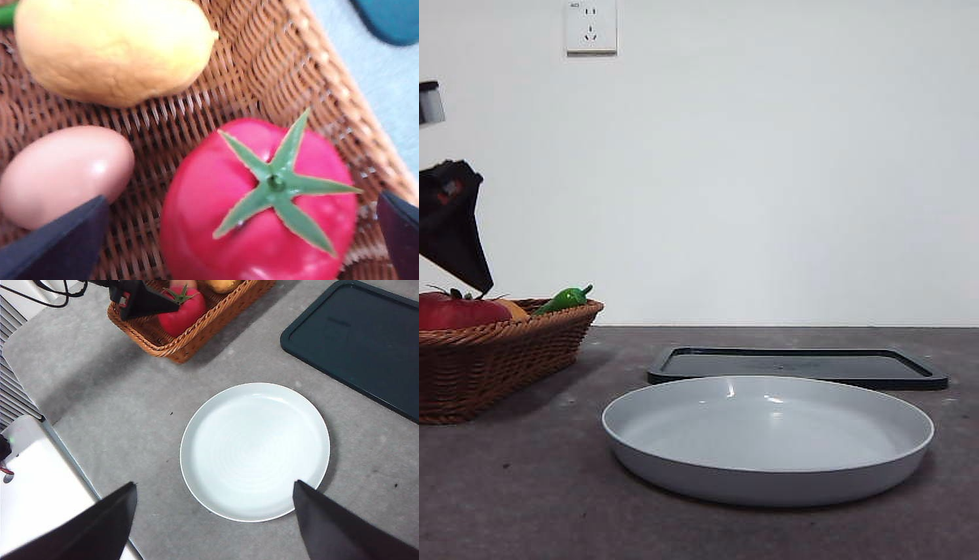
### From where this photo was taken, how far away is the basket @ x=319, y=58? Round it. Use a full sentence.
The picture puts the basket @ x=319, y=58 at a depth of 0.18 meters.

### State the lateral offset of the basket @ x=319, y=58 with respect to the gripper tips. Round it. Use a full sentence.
The side-to-side move that centers the gripper on the basket @ x=319, y=58 is 0.04 meters to the right.

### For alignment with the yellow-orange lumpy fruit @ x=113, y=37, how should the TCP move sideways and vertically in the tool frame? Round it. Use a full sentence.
Depth aside, aligning with the yellow-orange lumpy fruit @ x=113, y=37 needs a move of 0.06 meters to the left and 0.05 meters up.

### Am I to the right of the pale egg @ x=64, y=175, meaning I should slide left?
Yes.

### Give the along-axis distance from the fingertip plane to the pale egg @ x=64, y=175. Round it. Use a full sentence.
The pale egg @ x=64, y=175 lies ahead of the gripper tips, along the gripper axis, by 0.04 meters.

